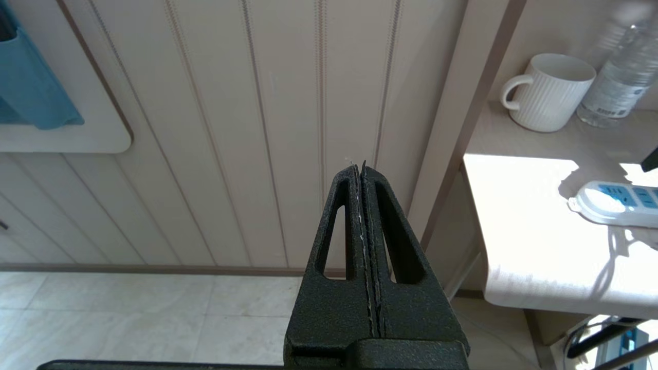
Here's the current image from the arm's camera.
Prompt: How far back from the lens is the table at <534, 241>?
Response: Approx. 39.9 cm

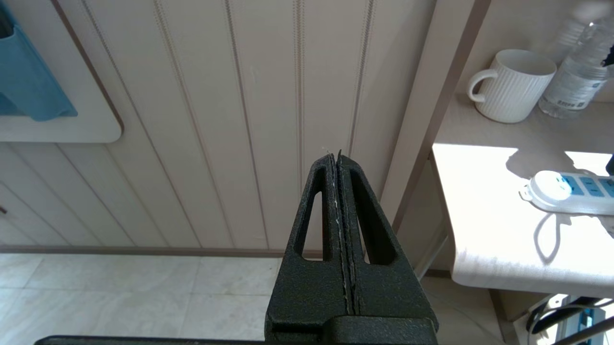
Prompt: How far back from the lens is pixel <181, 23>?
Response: Approx. 55.2 cm

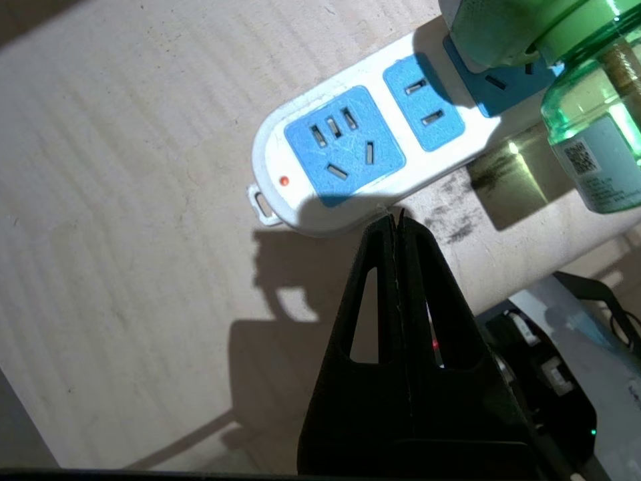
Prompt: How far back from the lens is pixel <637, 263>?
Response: Approx. 87.3 cm

